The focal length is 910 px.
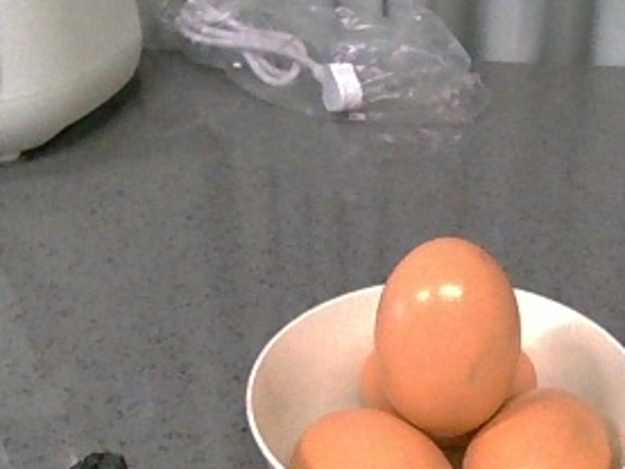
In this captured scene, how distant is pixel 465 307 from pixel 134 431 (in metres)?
0.140

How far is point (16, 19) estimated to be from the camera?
49.3 cm

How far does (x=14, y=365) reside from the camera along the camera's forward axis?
0.366m

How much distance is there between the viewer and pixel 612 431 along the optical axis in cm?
26.8

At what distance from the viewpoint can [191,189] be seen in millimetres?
511

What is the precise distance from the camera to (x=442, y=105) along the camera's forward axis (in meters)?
0.594

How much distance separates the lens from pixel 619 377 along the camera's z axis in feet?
0.888

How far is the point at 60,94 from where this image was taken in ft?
1.727

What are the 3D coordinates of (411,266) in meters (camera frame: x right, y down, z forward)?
(0.028, 0.009, 0.257)

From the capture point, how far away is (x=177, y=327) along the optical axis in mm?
384

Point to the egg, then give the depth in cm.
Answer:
[444,331], 24.6 cm

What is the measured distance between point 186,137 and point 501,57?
27.8 cm

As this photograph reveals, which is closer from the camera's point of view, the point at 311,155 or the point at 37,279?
the point at 37,279

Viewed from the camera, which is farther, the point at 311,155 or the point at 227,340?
the point at 311,155

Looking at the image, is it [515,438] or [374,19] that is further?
[374,19]

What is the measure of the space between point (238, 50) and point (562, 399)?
0.470 meters

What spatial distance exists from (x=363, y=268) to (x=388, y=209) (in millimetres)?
65

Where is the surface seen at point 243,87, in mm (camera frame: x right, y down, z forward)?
(-48, -105, 661)
